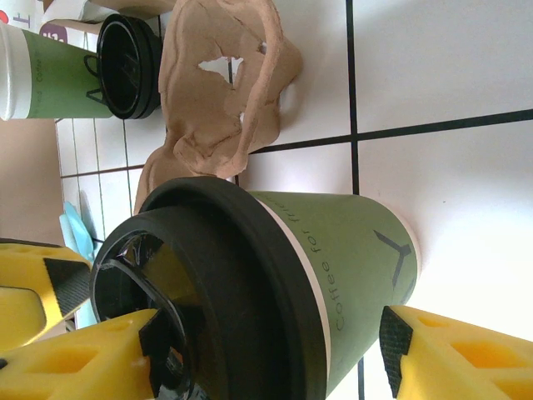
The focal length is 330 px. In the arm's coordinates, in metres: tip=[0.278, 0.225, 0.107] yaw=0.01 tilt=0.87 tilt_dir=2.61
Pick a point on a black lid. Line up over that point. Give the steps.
Black lid: at (237, 287)
Spot straight below the gripper: (273, 324)
Offset right in the picture ~ 0.007 m, ignoring height (the point only appears left of the landing spot because of the viewpoint)
Offset up in the picture ~ 0.017 m
Picture right, in the arm's axes = (cos(yaw), sin(yaw)) = (cos(0.01), sin(0.01)) = (1.000, 0.010)
Picture up, in the arm's axes = (-sin(yaw), cos(yaw)) = (-0.010, 1.000)
Move = offset right * picture right + offset up * picture up = 0.007 * (1.000, 0.010) + 0.017 * (-0.010, 1.000) = (0.007, 0.017) m
Target = tip + move = (0.278, 0.225) + (0.007, 0.017) = (0.285, 0.242) m
Distance to move = sqrt(0.007**2 + 0.017**2) = 0.018 m
Already lined up (within 0.02 m)? 0.018 < 0.02, so yes
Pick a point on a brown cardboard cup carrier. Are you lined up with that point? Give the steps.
Brown cardboard cup carrier: at (208, 142)
Spot straight below the gripper: (273, 324)
Offset right in the picture ~ -0.125 m
Offset up in the picture ~ 0.070 m
Picture right, in the arm's axes = (cos(yaw), sin(yaw)) = (cos(0.01), sin(0.01)) = (1.000, 0.010)
Picture up, in the arm's axes = (-sin(yaw), cos(yaw)) = (-0.010, 1.000)
Move = offset right * picture right + offset up * picture up = -0.125 * (1.000, 0.010) + 0.070 * (-0.010, 1.000) = (-0.126, 0.069) m
Target = tip + move = (0.278, 0.225) + (-0.126, 0.069) = (0.152, 0.294) m
Distance to move = sqrt((-0.126)**2 + 0.069**2) = 0.144 m
Lined up (within 0.02 m)? 0.144 >= 0.02, so no
